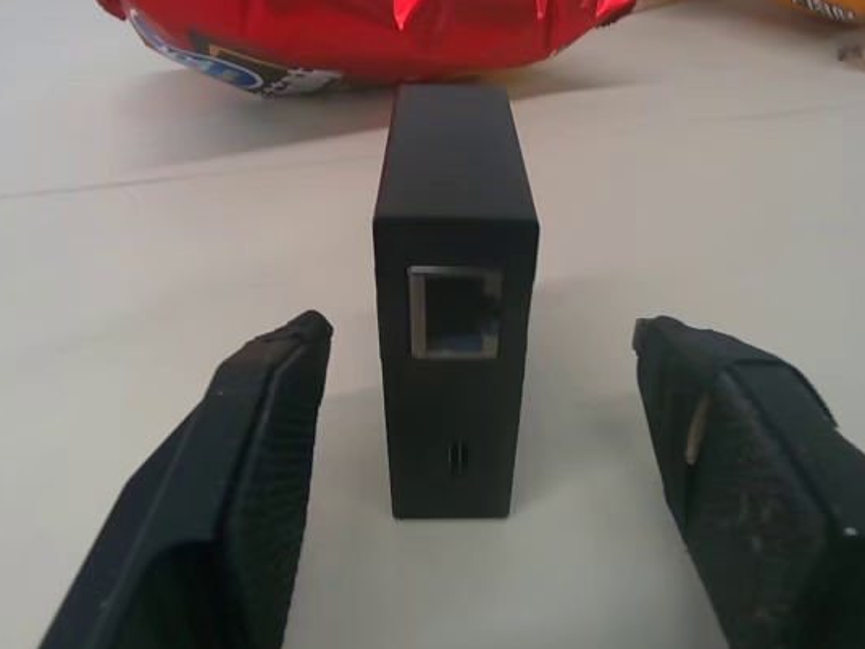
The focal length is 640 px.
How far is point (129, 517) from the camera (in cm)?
6.1
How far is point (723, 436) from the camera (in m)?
0.071
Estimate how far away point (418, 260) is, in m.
0.082
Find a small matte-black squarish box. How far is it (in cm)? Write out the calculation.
Position in the image: (455, 304)
Endpoints: (378, 301), (530, 301)
Size in pixels = 530 - 378 = 152 px
Real size: about 2.0 cm
Distance = focal length * real size / size in pixels = 640 * 2.0 / 152 = 8.4 cm
